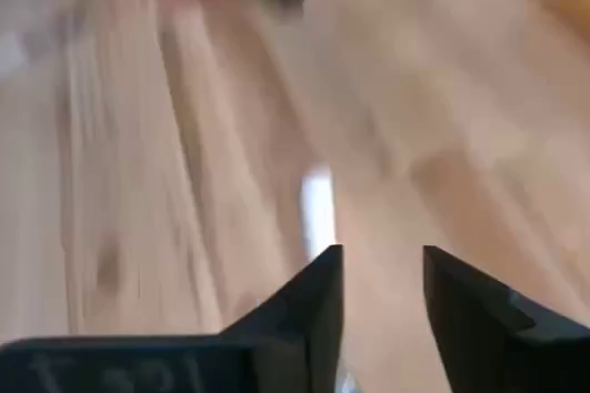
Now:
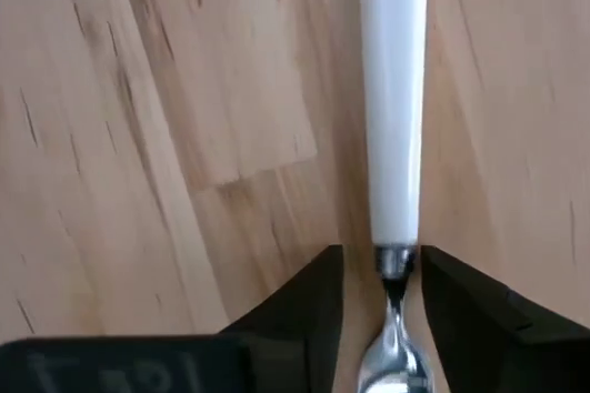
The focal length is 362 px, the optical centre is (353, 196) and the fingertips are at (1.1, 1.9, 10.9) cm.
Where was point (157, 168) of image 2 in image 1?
[203, 307]
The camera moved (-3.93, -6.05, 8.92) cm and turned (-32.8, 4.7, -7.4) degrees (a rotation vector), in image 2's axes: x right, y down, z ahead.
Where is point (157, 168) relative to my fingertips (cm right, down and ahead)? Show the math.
Same point in image 1: (203, 307)
Lens distortion: small
With the camera's turn undone = (203, 307) rotated by (32.8, -4.7, 7.4) degrees = (165, 71)
Parallax in y = 71 - 168 = -97 px
Pixels from centre = 71 - 196 = -125 px
Depth = (focal length * move down - pixels from centre * move ahead) / parallax = (362 * (-6.05) - (-125) * 8.92) / (-97) = (-2190.1 - (-1115)) / (-97) = -1075.1 / (-97) = 11.1 cm
Right of the camera = (x - centre x) * depth / focal length = (157 - 353) * 11.1 / 362 = -6.0 cm
Down from the camera = (y - centre y) * depth / focal length = (168 - 196) * 11.1 / 362 = -0.9 cm
Offset = (right, down, depth) - fingertips = (-6.0, -0.9, 11.1) - (1.1, 1.9, 10.9) = (-7.1, -2.8, 0.2) cm
Between the fingers? no
